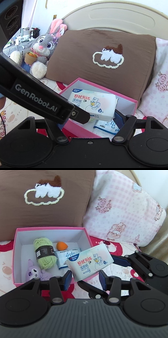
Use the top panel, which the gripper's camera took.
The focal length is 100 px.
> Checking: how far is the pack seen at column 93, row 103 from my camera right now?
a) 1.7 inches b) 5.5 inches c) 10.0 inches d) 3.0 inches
b)
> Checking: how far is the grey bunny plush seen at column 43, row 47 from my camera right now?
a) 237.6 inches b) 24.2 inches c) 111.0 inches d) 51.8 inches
b)
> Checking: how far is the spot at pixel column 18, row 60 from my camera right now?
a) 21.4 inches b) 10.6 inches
a)
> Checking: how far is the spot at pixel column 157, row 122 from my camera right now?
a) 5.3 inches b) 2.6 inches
b)
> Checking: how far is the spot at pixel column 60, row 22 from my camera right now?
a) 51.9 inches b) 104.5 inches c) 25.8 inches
c)
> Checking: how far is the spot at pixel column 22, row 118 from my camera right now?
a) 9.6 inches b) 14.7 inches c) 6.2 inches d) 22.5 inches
b)
